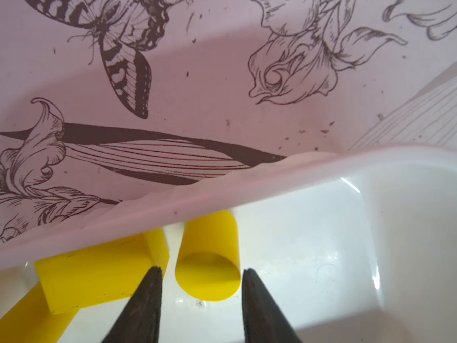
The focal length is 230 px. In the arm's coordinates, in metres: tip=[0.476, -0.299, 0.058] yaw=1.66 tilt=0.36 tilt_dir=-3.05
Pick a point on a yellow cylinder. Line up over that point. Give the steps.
Yellow cylinder: at (208, 270)
Spot straight below the gripper: (203, 270)
Gap right in the picture ≈ 0.002 m
Gap up in the picture ≈ 0.000 m
Picture right, in the arm's axes = (cos(yaw), sin(yaw)) = (cos(1.66), sin(1.66)) = (-0.089, 0.996)
Picture up, in the arm's axes = (-sin(yaw), cos(yaw)) = (-0.996, -0.089)
Move = gap right × picture right + gap up × picture up = 0.002 × (-0.089, 0.996) + 0.000 × (-0.996, -0.089) = (0.000, 0.002) m
Target = tip + move = (0.476, -0.299) + (0.000, 0.002) = (0.476, -0.297) m
Distance to move = √(0.000² + 0.002²) = 0.002 m
Already lined up (within 0.02 m)? 0.002 < 0.02, so yes
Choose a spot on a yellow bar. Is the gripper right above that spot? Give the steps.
Yellow bar: at (93, 278)
Spot straight below the gripper: (203, 270)
Gap right in the picture ≈ -0.052 m
Gap up in the picture ≈ -0.007 m
Picture right, in the arm's axes = (cos(yaw), sin(yaw)) = (cos(1.66), sin(1.66)) = (-0.089, 0.996)
Picture up, in the arm's axes = (-sin(yaw), cos(yaw)) = (-0.996, -0.089)
Move = gap right × picture right + gap up × picture up = -0.052 × (-0.089, 0.996) + (-0.007) × (-0.996, -0.089) = (0.012, -0.051) m
Target = tip + move = (0.476, -0.299) + (0.012, -0.051) = (0.488, -0.350) m
Distance to move = √(0.012² + (-0.051)²) = 0.052 m
Lined up (within 0.02 m)? 0.052 ≥ 0.02, so no
